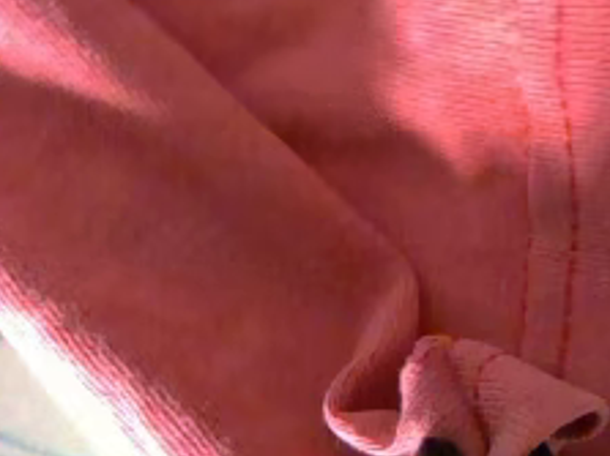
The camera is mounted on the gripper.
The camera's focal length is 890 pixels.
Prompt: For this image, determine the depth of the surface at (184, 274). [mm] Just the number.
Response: 174

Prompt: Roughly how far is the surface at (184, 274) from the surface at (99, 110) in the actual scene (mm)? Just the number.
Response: 36

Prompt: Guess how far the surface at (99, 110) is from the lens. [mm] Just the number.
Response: 180

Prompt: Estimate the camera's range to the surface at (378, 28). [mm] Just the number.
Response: 163

